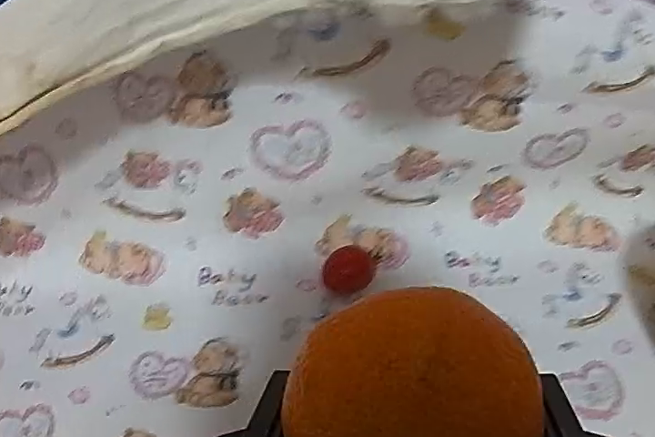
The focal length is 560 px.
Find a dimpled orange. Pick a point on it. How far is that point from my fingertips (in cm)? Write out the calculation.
Where the fingertips would meet: at (406, 386), depth ~ 13.1 cm
Dimpled orange: at (411, 415), depth ~ 9.1 cm
Forward = object depth - fingertip depth = 9.1 - 13.1 = -4.0 cm
Right of the fingertips ~ 0.1 cm
Down from the fingertips ~ -0.6 cm
Total distance = sqrt(forward**2 + right**2 + down**2) = sqrt((-4.0)**2 + 0.1**2 + (-0.6)**2) = 4.0 cm
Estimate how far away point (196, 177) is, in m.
0.252
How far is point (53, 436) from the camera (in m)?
0.200
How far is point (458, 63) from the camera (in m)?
0.232
